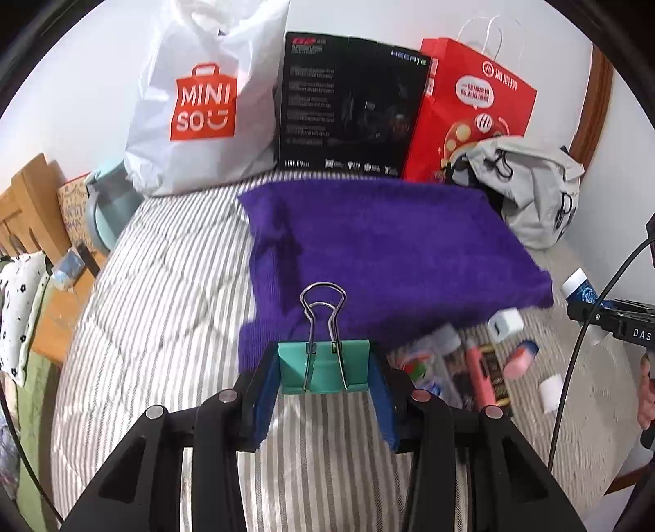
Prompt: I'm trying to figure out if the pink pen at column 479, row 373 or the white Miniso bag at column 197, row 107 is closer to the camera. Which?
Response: the pink pen

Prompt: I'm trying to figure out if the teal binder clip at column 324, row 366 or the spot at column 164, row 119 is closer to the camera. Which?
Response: the teal binder clip at column 324, row 366

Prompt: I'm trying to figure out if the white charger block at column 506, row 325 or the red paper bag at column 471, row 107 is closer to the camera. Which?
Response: the white charger block

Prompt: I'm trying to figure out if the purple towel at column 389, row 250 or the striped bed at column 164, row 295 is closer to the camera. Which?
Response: the striped bed

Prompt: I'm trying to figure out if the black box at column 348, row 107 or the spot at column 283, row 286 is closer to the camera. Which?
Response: the spot at column 283, row 286

